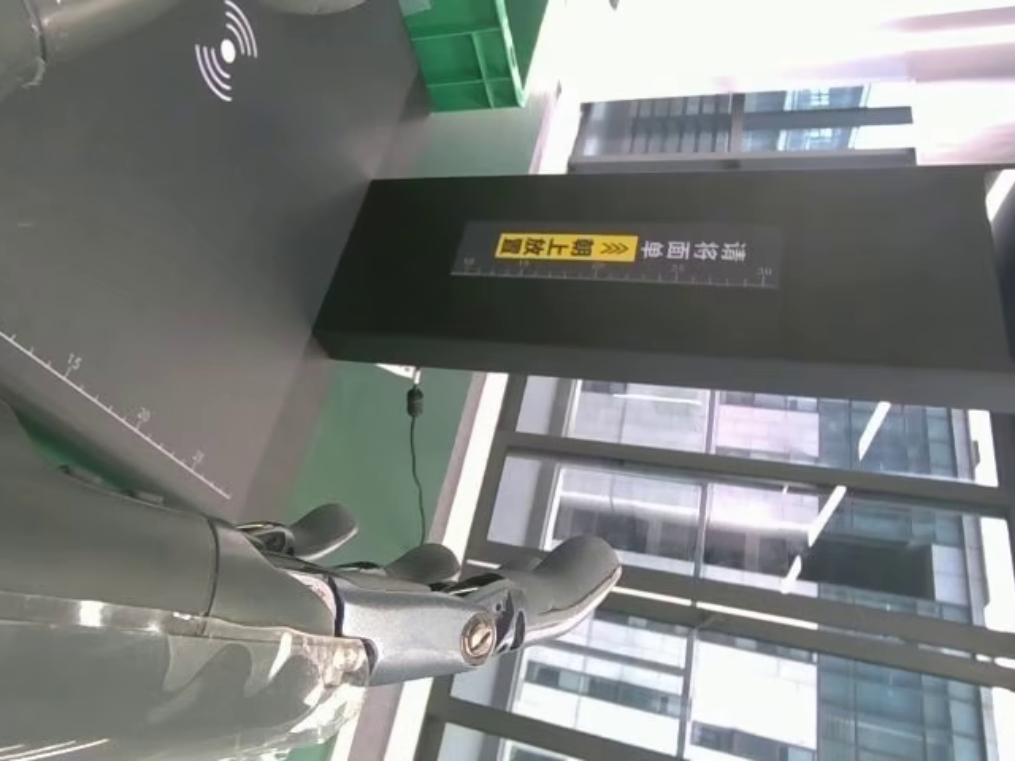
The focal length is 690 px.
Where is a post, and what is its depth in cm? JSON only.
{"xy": [668, 271], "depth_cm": 45.0}
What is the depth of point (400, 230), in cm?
53.8
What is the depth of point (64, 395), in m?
0.312
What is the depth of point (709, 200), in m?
0.475
